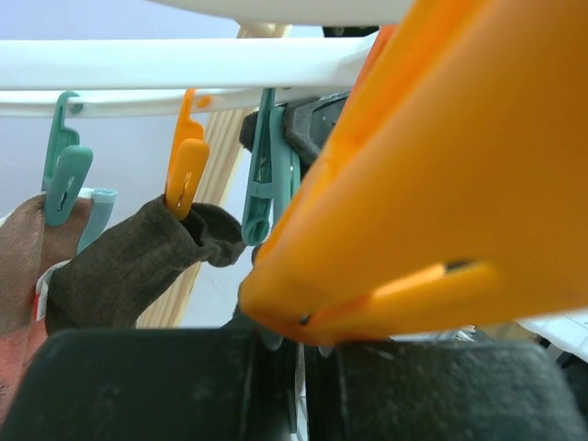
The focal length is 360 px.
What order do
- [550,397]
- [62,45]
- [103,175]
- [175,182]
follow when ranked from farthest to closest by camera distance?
1. [103,175]
2. [175,182]
3. [62,45]
4. [550,397]

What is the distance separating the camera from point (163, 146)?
17.50 inches

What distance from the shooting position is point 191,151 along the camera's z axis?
0.15 meters

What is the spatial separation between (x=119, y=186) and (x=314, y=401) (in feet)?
1.49

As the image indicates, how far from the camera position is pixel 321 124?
15.2 cm

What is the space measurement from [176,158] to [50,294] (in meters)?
0.09

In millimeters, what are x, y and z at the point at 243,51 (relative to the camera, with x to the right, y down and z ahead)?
(-19, -56, 129)

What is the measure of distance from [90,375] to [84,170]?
0.15 meters

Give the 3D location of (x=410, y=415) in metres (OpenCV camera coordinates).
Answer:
(0.010, 0.017, 0.030)

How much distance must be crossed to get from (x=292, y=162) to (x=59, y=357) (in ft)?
0.37

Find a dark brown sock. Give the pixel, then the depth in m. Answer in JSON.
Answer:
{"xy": [128, 265], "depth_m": 0.170}

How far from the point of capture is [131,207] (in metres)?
0.46

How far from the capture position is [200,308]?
57.6 cm

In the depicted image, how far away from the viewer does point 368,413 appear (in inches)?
1.20

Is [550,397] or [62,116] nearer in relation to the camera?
[550,397]

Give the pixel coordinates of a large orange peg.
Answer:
(432, 184)

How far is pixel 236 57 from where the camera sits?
0.423 feet

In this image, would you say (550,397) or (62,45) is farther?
(62,45)

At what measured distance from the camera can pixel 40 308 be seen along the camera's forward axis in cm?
17.6
